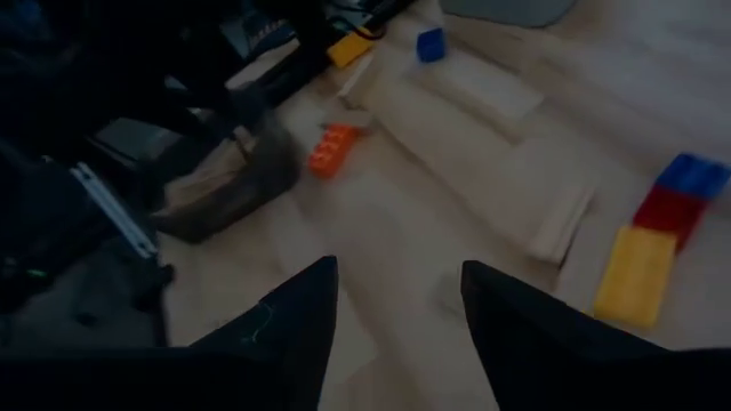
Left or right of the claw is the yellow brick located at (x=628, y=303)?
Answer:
right
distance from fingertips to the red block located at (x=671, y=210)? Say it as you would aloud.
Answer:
nine inches
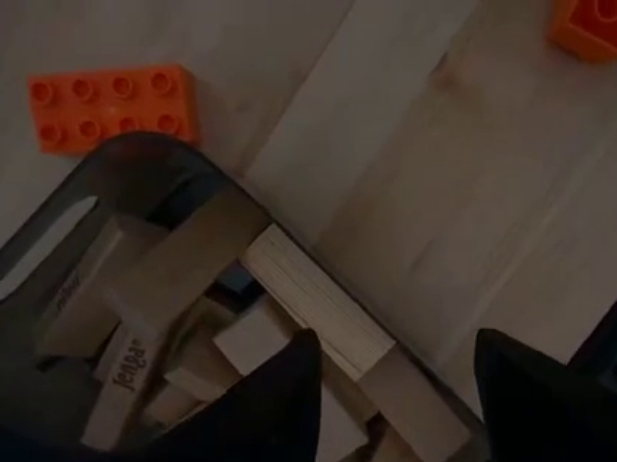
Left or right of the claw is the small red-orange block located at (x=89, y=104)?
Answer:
left
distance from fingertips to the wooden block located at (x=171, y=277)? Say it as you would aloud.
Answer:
four inches
